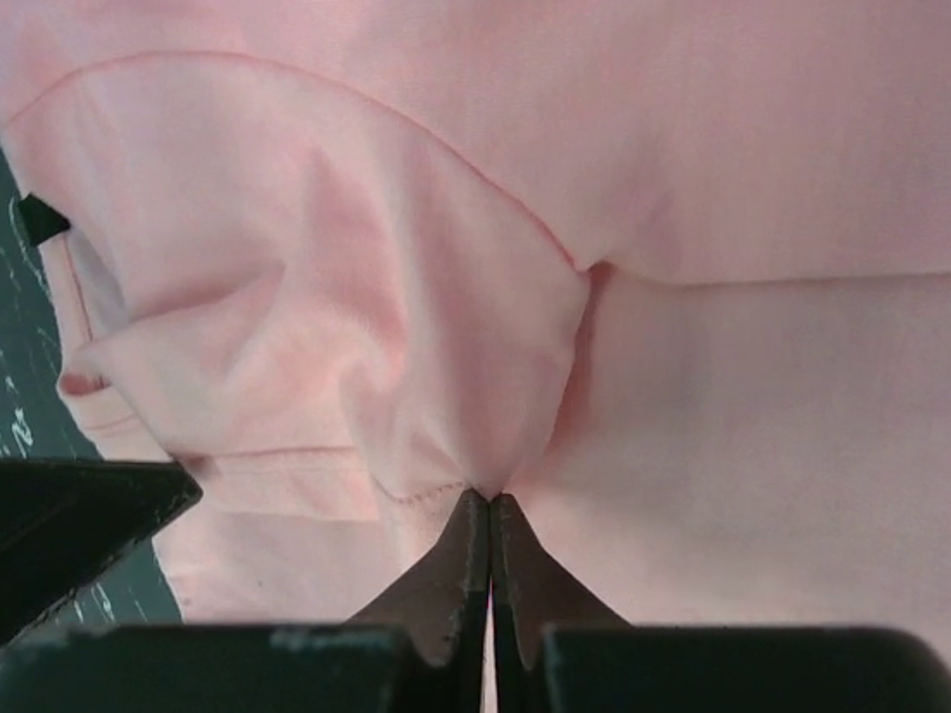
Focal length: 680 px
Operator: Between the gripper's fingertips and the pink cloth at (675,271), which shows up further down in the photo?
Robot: In the photo, the gripper's fingertips appear further down.
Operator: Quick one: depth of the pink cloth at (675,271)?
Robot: 12.1 centimeters from the camera.
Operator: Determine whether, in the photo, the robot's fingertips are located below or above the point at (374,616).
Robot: In the photo, the robot's fingertips are above the point at (374,616).
